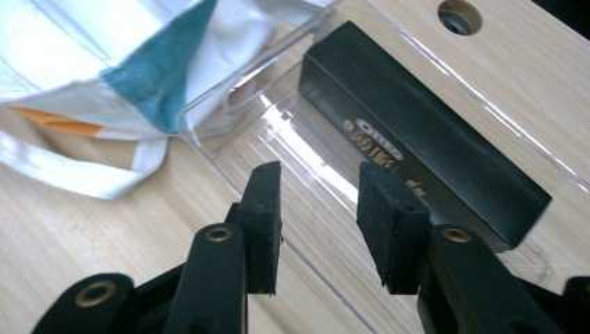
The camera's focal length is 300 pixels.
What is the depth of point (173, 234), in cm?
22.1
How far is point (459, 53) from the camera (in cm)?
30.2
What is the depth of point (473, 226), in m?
0.196
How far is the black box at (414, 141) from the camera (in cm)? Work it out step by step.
True span ≈ 18.4 cm
Endpoints: (309, 49), (523, 237)
Apparent span = √((523 - 309)² + (237 - 49)²) = 285 px
Distance = focal length × true span / apparent span = 300 × 18.4 / 285 = 19.4 cm
